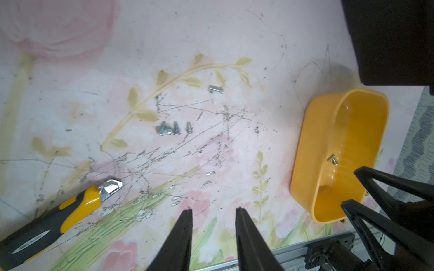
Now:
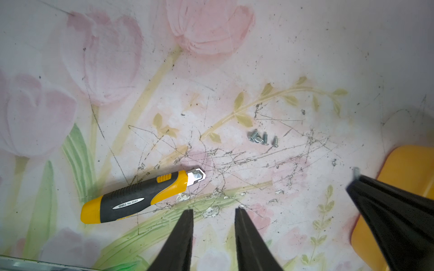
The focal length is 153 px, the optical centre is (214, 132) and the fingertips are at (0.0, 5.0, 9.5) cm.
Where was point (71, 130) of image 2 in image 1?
out of view
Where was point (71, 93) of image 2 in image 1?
out of view
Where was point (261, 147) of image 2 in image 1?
[176, 137]
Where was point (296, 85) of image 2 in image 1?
[193, 65]
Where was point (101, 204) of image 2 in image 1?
out of view
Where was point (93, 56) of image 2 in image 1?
out of view
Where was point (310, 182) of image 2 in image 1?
[238, 155]
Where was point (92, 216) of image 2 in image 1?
out of view
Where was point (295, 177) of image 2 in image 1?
[222, 155]
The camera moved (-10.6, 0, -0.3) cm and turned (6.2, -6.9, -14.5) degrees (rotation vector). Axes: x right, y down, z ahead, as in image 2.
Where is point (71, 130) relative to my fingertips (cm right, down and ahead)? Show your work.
In image 1: out of view, so can't triangulate
Depth ≈ 18.7 cm
Right of the camera = (x − centre x) × depth ÷ focal length = (71 − 214) × 18.7 ÷ 153 = -17.5 cm
Down from the camera = (y − centre y) × depth ÷ focal length = (130 − 132) × 18.7 ÷ 153 = -0.2 cm
Offset = (right, down, depth) − fingertips = (-17.5, -0.2, 18.7) − (0.0, 5.0, 9.5) = (-17.5, -5.2, 9.2) cm
Between the fingers? no
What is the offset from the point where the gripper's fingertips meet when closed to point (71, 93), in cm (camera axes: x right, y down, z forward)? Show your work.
In image 1: out of view, so can't triangulate
Depth ≈ 18.0 cm
Right of the camera ≈ -16.8 cm
Down from the camera ≈ -4.3 cm
Offset = (right, down, depth) − fingertips = (-16.8, -4.3, 18.0) − (0.0, 5.0, 9.5) = (-16.8, -9.3, 8.5) cm
Between the fingers? no
